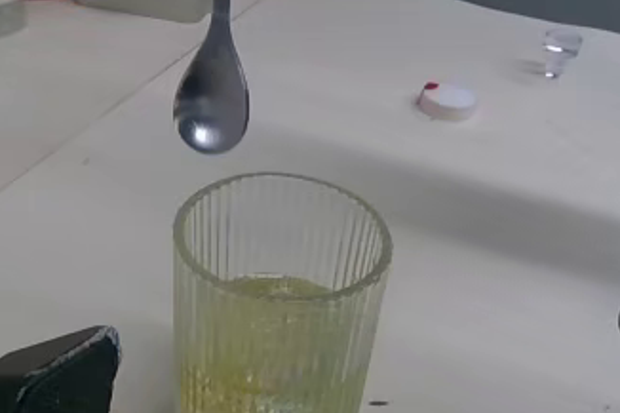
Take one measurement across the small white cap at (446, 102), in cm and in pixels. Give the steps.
True span ≈ 3.9 cm
Edge pixels: (420, 97), (476, 108)
Span in pixels = √((476 - 420)² + (108 - 97)²) = 57 px
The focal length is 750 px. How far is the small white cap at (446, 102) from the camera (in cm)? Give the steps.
Distance from the camera = focal length × true span / span in pixels = 750 × 3.9 / 57 = 51.3 cm
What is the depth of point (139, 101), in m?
0.493
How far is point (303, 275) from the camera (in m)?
0.267
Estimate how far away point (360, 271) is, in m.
0.247
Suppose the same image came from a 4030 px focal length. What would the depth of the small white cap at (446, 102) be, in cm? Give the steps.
Distance from the camera = focal length × true span / span in pixels = 4030 × 3.9 / 57 = 275.7 cm
